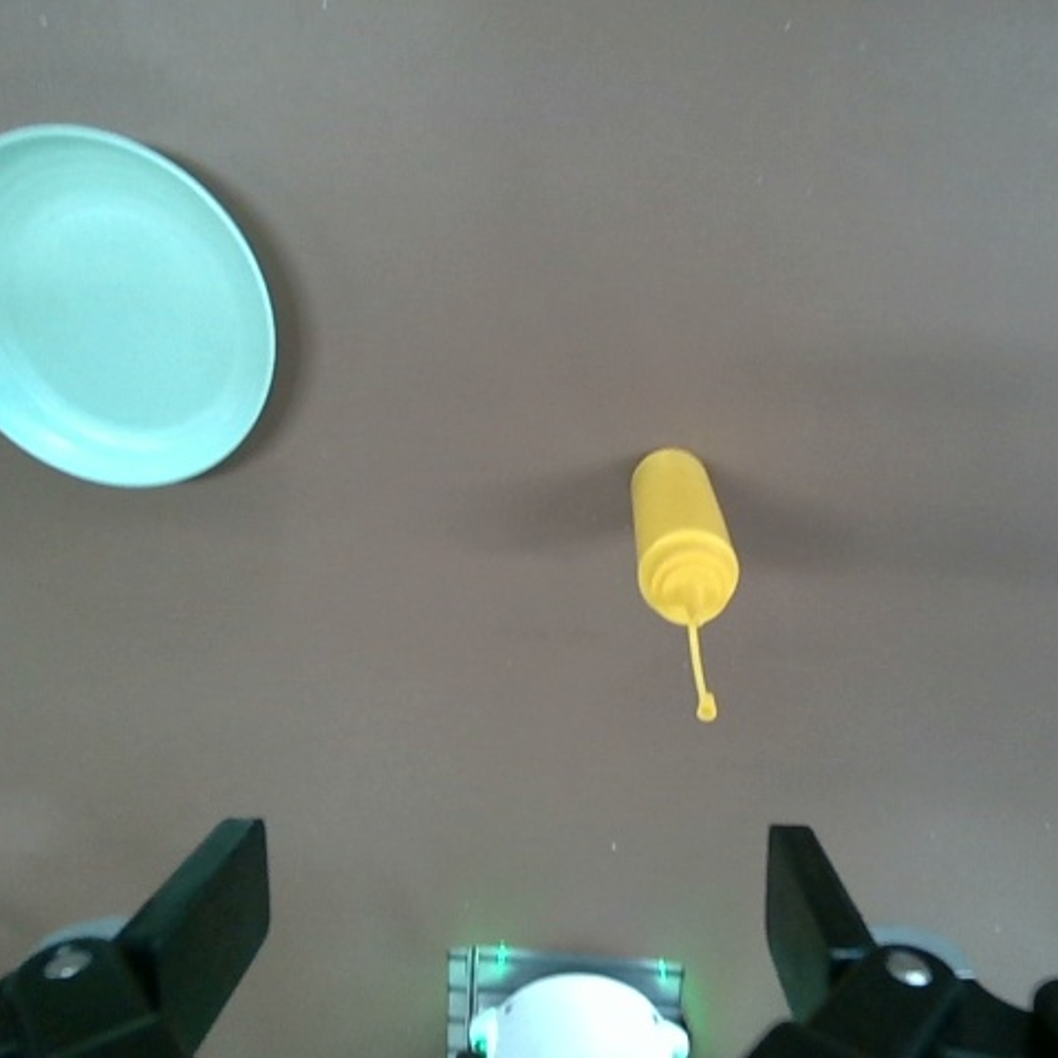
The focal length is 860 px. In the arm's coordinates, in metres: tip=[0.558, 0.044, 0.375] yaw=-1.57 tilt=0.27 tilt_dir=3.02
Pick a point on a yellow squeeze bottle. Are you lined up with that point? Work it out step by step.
Yellow squeeze bottle: at (679, 530)
Spot straight below the gripper: (577, 394)
Error right in the image ≈ 0.053 m
Error up in the image ≈ -0.037 m
Image right, in the arm's axes = (cos(yaw), sin(yaw)) = (cos(-1.57), sin(-1.57)) = (0.001, -1.000)
Image up, in the arm's axes = (-sin(yaw), cos(yaw)) = (1.000, 0.001)
Move = error right · image right + error up · image up = 0.053 · (0.001, -1.000) + (-0.037) · (1.000, 0.001) = (-0.037, -0.053) m
Goal = tip + move = (0.558, 0.044) + (-0.037, -0.053) = (0.521, -0.009) m
Distance to move = √((-0.037)² + (-0.053)²) = 0.065 m
Lined up (within 0.02 m)? 0.065 ≥ 0.02, so no
